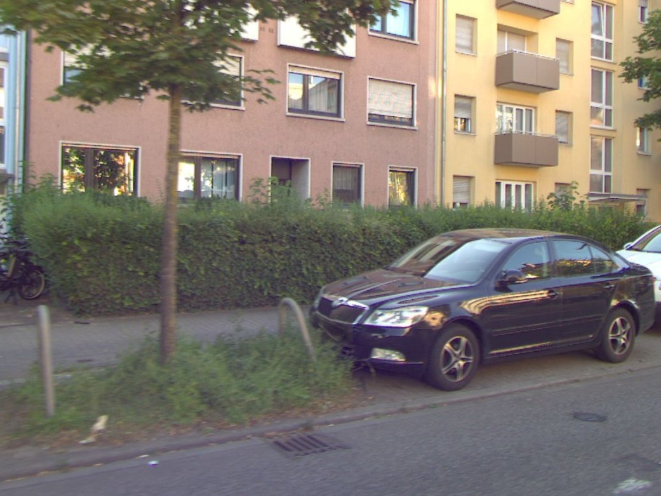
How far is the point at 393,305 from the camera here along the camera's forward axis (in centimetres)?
594

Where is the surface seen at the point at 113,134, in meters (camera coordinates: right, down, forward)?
(-5.65, -2.81, 15.69)

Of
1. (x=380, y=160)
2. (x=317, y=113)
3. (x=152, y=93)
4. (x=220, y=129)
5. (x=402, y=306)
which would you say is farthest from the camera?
(x=380, y=160)

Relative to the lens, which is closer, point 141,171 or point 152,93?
point 152,93

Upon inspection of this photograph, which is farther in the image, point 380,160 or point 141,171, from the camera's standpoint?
point 380,160

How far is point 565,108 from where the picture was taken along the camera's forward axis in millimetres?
25864

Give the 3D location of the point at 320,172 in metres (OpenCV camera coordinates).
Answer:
(-0.33, -2.26, 19.39)

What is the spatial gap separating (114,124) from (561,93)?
1798 cm

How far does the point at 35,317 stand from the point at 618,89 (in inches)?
1037

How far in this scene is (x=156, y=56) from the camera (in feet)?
15.8

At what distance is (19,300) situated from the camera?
369 inches

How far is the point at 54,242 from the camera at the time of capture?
8.20 metres

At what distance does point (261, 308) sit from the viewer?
9.69 m

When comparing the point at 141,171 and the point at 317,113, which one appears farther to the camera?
the point at 317,113

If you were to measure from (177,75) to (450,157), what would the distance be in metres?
18.2

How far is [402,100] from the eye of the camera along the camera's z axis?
69.6 ft

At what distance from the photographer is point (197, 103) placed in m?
6.67

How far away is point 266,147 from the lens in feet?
59.8

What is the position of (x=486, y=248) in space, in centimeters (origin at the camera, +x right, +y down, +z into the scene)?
(170, -1, 706)

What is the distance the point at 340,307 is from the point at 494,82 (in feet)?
62.8

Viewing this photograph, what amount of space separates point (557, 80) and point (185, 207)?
2015 centimetres

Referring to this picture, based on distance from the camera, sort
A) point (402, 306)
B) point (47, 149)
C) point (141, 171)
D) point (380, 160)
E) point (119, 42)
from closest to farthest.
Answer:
point (119, 42) → point (402, 306) → point (47, 149) → point (141, 171) → point (380, 160)

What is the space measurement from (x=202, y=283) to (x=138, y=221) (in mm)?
1414
